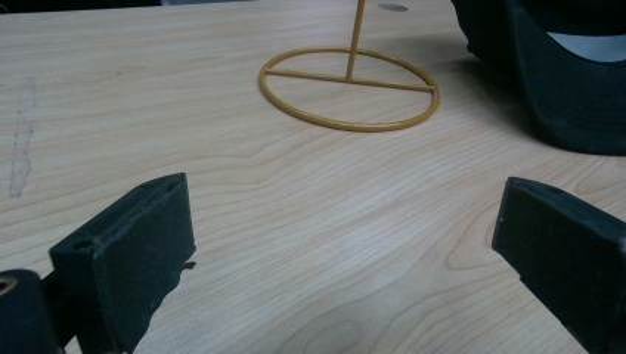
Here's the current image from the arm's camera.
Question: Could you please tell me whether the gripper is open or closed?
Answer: It is open

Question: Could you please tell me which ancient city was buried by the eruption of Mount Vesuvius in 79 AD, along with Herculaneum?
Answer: Pompeii

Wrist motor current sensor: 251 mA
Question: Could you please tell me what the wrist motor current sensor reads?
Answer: 251 mA

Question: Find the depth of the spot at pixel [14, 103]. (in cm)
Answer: 22.8 centimetres

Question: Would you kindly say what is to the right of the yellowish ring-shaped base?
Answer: A dark cap is to the right of the ring-shaped base.

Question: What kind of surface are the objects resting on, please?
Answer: A light wood-grain tabletop

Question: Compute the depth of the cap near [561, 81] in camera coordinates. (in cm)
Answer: 23.6 centimetres

